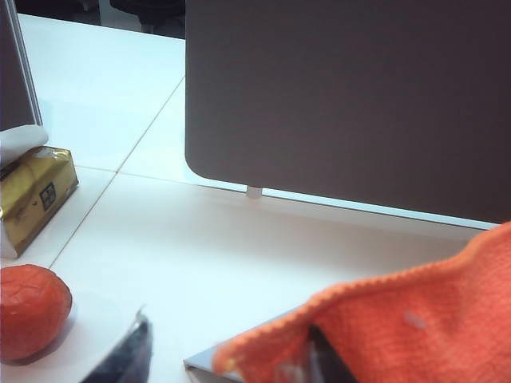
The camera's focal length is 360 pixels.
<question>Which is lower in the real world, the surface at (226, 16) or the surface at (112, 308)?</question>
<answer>surface at (112, 308)</answer>
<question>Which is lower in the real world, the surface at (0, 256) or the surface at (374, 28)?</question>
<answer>surface at (0, 256)</answer>
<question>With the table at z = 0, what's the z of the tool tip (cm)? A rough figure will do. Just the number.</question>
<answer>23</answer>
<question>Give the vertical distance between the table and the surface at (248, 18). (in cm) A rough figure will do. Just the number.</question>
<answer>24</answer>
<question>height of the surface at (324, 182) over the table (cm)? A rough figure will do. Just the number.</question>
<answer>5</answer>
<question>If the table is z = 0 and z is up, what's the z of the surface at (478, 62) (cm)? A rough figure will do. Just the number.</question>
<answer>23</answer>
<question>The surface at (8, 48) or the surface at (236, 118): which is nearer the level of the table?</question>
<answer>surface at (236, 118)</answer>
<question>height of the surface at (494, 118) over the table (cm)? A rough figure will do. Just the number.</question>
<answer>17</answer>
